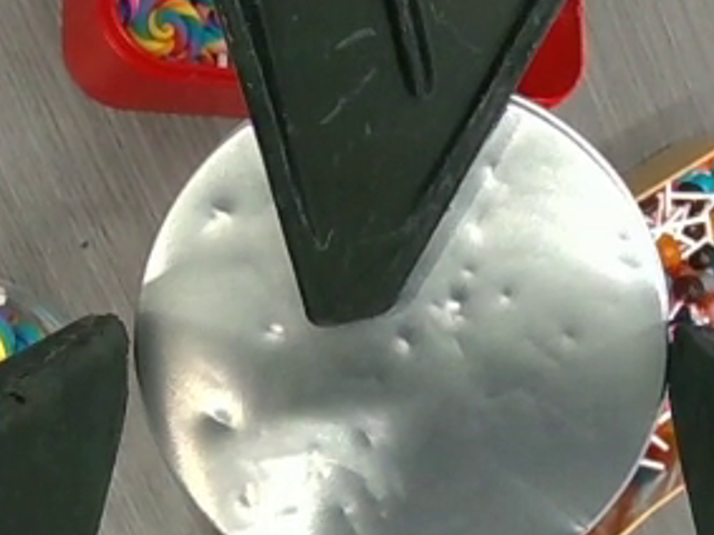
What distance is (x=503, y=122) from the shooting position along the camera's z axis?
14.1 cm

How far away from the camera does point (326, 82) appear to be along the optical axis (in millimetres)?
137

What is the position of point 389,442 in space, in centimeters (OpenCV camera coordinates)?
(0.5, 2.6, 14.8)

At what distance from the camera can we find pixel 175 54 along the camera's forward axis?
34.1cm

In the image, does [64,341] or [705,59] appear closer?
[64,341]

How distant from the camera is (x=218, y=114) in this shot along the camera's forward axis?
36.3 cm

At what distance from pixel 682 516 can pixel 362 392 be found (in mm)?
358

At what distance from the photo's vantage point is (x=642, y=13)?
18.35 inches

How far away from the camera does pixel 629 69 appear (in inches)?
18.13

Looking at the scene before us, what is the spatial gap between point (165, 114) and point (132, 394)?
0.099 meters

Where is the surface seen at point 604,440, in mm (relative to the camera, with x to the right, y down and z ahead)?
(37, 26, 146)

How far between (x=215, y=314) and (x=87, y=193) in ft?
0.692

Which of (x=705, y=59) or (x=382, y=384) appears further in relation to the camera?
(x=705, y=59)

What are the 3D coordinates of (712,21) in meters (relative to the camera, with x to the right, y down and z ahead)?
(0.181, -0.125, 0.488)

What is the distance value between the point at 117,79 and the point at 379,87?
199mm

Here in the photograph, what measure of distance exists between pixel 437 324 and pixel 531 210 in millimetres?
21

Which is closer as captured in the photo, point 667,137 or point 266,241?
point 266,241

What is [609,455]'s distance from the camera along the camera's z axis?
14.6 centimetres

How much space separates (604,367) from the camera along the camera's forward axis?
14.5cm

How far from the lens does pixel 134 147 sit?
0.351 meters

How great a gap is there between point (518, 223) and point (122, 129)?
9.25 inches
